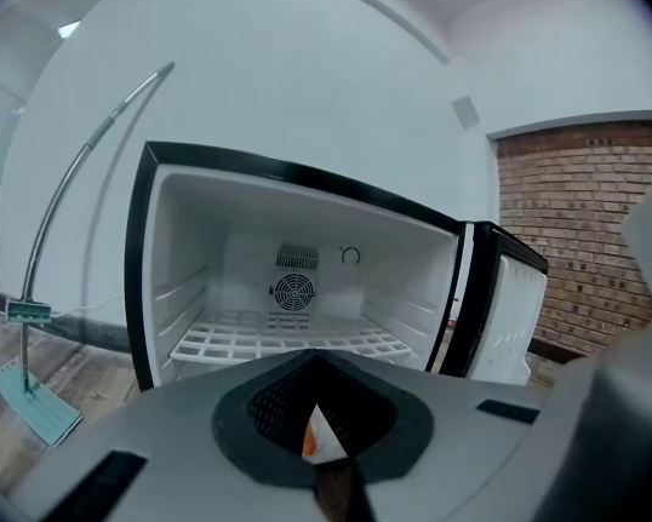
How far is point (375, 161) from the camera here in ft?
2.141

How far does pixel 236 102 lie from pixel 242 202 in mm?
499

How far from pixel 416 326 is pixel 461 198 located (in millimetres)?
1039

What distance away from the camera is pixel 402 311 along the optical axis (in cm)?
31.8

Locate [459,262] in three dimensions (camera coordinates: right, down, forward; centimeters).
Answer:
(20.6, 0.2, 25.0)

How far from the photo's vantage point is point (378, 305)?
0.384m

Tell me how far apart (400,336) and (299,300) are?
8.32 inches

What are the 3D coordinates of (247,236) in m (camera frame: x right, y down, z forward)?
(-0.152, -0.048, 0.337)

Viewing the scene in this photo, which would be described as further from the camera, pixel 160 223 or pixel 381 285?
pixel 381 285

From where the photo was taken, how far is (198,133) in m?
0.383

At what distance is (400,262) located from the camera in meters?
0.338

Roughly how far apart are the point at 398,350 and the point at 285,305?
23.2 cm

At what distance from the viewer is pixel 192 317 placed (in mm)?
232

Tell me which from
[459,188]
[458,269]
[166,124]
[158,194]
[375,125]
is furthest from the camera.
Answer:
[459,188]

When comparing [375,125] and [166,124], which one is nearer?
[166,124]

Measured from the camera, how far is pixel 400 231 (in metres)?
0.254

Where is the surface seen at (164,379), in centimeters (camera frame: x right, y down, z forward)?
(-17.7, 13.4, 13.8)

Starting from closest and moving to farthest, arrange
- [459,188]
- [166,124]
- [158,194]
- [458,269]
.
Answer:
[158,194], [458,269], [166,124], [459,188]

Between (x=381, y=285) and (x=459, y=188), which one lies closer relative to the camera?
(x=381, y=285)

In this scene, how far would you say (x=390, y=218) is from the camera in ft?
0.660

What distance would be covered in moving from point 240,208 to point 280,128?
0.437 m

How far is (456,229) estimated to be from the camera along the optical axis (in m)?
0.241

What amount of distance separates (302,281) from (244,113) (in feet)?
1.731
